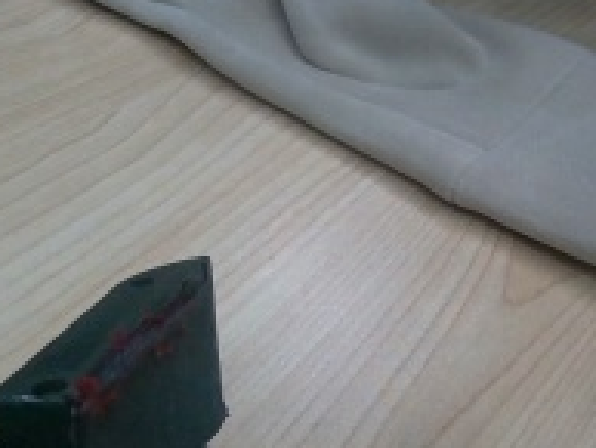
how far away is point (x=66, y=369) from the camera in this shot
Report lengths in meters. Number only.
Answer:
0.071
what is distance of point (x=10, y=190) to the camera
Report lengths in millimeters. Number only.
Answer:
192
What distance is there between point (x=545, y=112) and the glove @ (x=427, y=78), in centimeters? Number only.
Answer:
3.9
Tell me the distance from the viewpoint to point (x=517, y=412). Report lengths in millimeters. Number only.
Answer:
135
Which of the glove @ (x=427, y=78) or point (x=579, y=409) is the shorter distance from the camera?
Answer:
point (x=579, y=409)
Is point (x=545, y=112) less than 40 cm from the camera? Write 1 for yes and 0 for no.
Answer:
1
